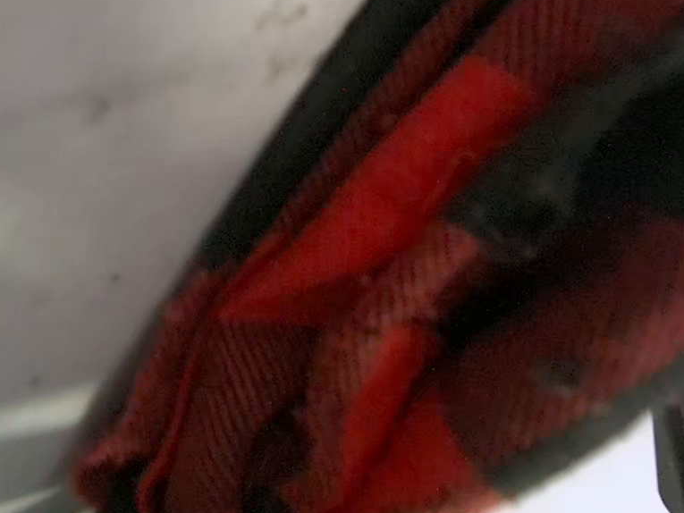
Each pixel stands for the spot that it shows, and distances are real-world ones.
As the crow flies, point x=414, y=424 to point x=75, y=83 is 5.2 centimeters.
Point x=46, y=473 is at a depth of 7.3 centimeters.
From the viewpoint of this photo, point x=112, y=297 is 5.7 centimeters away.
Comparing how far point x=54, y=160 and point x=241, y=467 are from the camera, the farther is point x=241, y=467.
